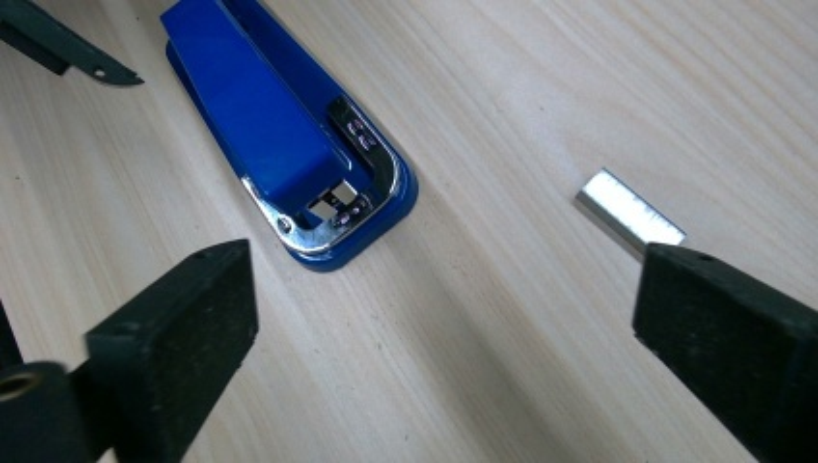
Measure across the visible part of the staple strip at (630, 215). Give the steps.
Real size ≈ 1.4 cm
Edges: (617, 233), (643, 200)
Size in the image = √((643 - 617)² + (233 - 200)²) = 42 px
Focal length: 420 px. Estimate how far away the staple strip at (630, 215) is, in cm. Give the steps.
Depth = focal length · real size / size in the image = 420 · 1.4 / 42 = 14.0 cm
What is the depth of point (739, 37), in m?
0.16
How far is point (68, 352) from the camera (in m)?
0.18
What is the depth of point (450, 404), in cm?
14.9
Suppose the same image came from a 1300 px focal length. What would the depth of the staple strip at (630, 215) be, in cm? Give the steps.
Depth = focal length · real size / size in the image = 1300 · 1.4 / 42 = 43.3 cm
